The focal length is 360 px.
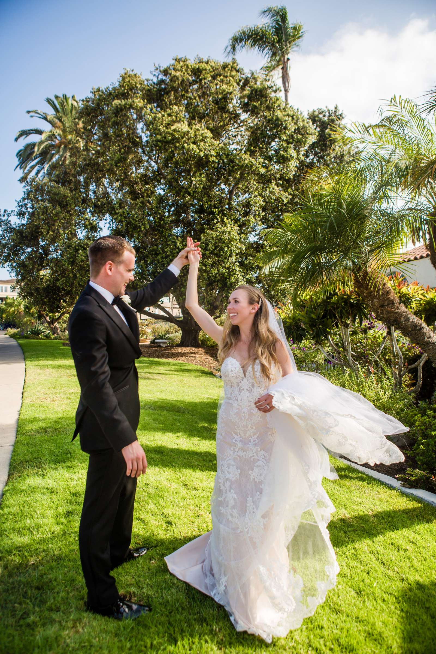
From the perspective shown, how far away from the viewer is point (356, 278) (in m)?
6.59

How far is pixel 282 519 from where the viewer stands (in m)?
2.50

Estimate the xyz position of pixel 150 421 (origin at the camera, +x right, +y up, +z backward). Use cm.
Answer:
(-137, -190, -722)

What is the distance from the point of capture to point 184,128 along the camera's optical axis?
14.4 metres

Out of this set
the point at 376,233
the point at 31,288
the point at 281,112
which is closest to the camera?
the point at 376,233

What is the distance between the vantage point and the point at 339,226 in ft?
19.8

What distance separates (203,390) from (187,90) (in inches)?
554

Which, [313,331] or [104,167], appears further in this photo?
[104,167]

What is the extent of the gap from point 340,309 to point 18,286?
19.5 metres

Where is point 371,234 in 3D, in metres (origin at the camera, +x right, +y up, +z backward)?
(2.57, 1.55, -6.01)

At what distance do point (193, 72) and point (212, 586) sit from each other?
62.9ft

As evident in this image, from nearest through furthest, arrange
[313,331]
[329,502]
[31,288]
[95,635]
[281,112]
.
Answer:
[95,635], [329,502], [313,331], [281,112], [31,288]

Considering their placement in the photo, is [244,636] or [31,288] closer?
[244,636]

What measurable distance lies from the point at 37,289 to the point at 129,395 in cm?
1938

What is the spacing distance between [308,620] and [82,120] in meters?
21.8

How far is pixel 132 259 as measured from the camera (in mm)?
2547

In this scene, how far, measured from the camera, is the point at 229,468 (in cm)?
269

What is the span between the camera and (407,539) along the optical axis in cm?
355

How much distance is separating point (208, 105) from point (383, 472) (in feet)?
56.3

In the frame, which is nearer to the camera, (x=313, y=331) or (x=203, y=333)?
(x=313, y=331)

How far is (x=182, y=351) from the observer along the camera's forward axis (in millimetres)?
19094

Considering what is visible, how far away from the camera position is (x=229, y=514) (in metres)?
2.61

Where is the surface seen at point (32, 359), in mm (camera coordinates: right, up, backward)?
(-7574, -1308, -14648)
